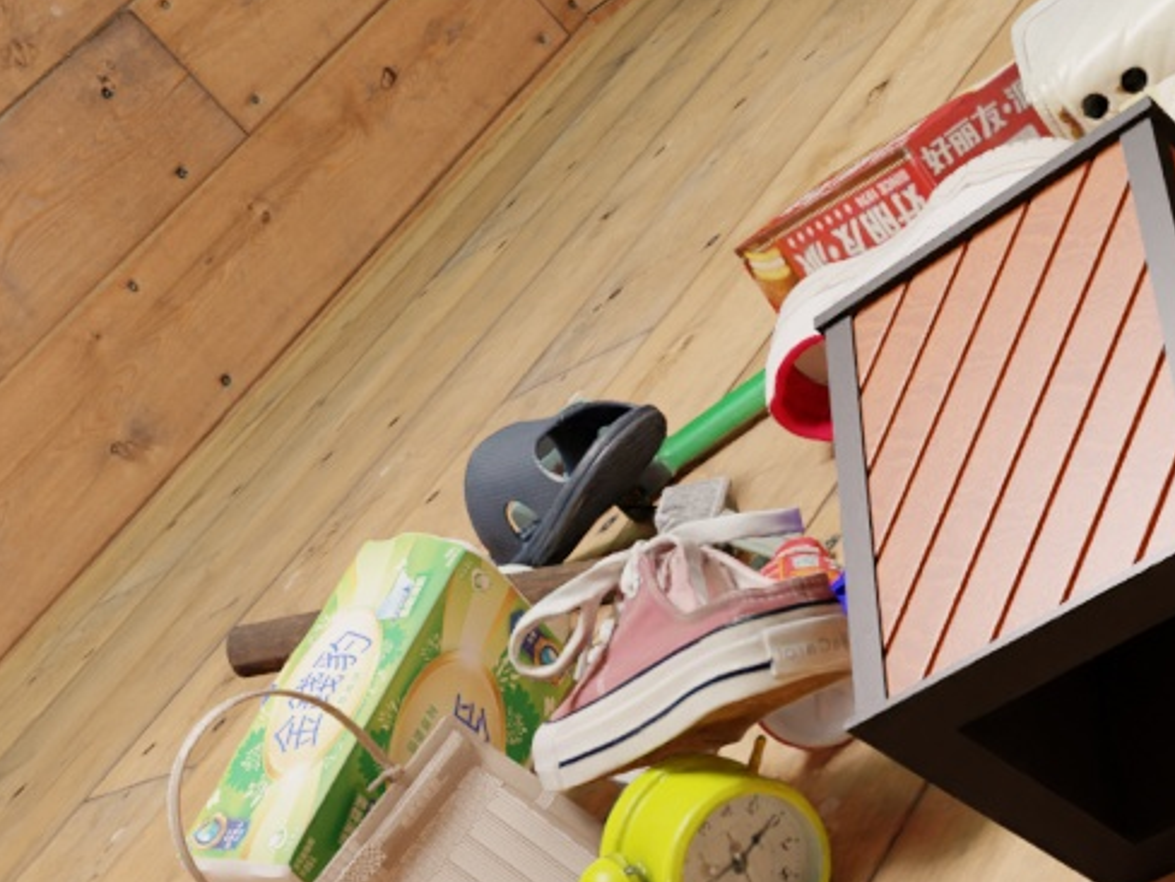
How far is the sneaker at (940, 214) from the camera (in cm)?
119.8
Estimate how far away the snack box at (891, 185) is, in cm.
141.2
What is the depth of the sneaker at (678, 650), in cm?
90.3
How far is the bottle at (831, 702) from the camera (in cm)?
101.6
